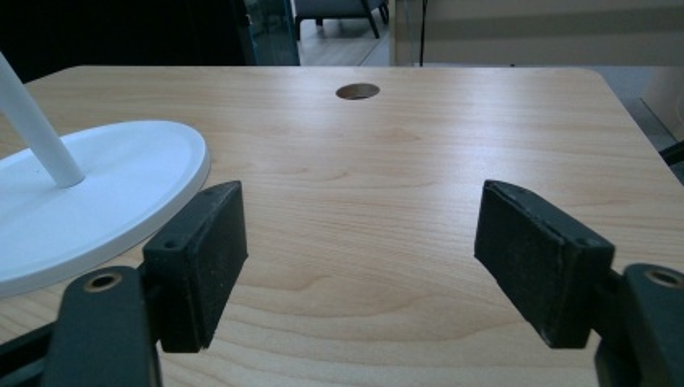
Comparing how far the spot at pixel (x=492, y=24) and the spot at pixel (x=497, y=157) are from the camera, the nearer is the spot at pixel (x=497, y=157).
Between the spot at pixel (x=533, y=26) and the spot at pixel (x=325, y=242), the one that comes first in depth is the spot at pixel (x=325, y=242).
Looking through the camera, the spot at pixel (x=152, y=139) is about 319 millimeters away.
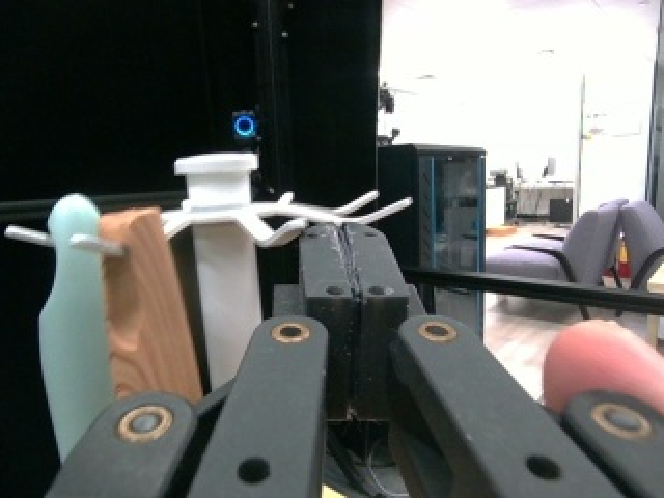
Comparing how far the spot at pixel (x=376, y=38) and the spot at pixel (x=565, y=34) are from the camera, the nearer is the spot at pixel (x=376, y=38).
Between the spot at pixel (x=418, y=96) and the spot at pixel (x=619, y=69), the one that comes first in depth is the spot at pixel (x=619, y=69).
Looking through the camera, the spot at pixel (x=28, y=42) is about 950 millimeters away.
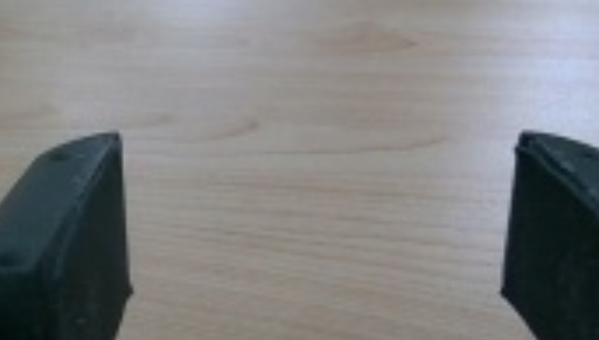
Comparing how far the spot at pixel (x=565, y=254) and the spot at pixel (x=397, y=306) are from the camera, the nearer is the spot at pixel (x=565, y=254).
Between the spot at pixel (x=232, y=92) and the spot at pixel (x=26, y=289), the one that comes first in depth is the spot at pixel (x=26, y=289).
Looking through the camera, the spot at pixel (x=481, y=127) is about 254 millimeters away.
